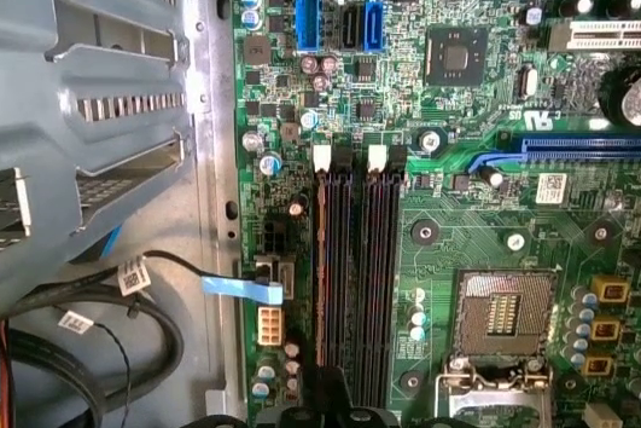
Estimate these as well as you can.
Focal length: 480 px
Input: Which border of the image, left or right, is farther from the square metal CPU socket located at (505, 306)?
Output: Left
Input: Suppose the right side of the image were blacked out. Would the square metal CPU socket be hidden?
Output: Yes
